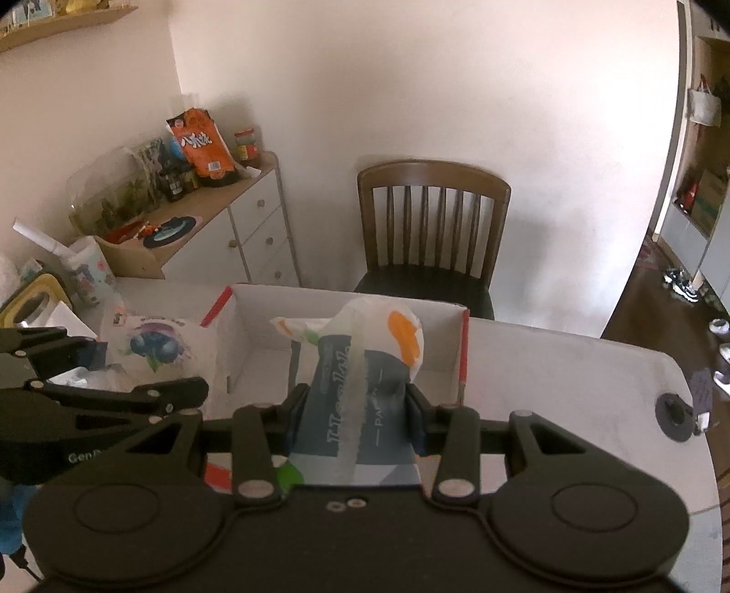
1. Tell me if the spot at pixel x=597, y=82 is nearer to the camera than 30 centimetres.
nope
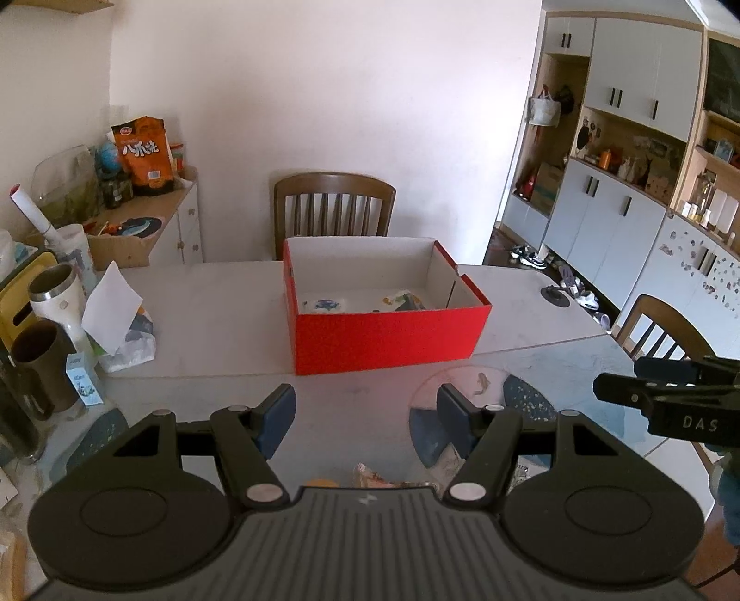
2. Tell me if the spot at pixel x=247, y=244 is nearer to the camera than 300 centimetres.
yep
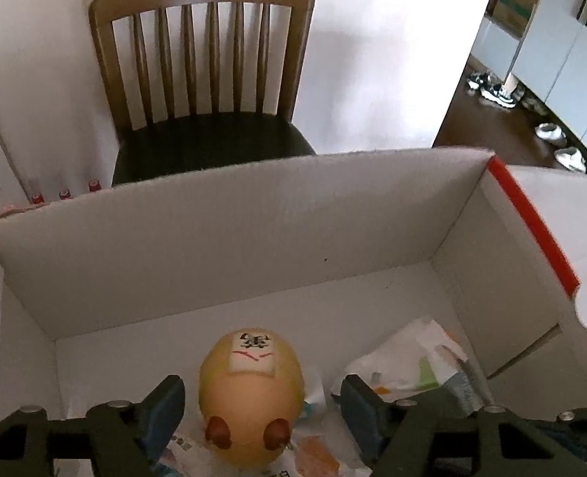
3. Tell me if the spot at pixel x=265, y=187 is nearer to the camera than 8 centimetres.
nope
